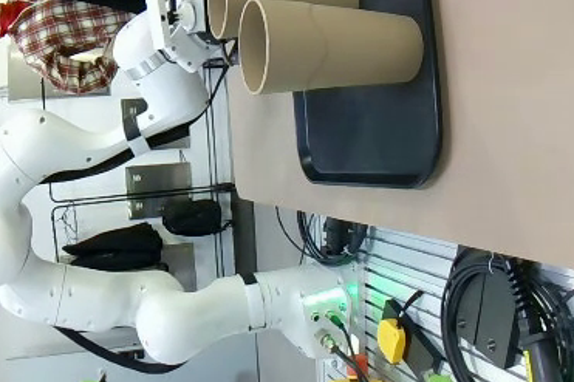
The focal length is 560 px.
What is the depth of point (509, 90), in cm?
38.8
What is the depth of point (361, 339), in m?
0.98
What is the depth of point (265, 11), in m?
0.43
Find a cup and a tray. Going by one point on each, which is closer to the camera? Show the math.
Cup: at (300, 45), depth ≈ 44.3 cm
Tray: at (362, 136), depth ≈ 63.0 cm
Compare the depths: 44.3 < 63.0
Closer to the camera: cup
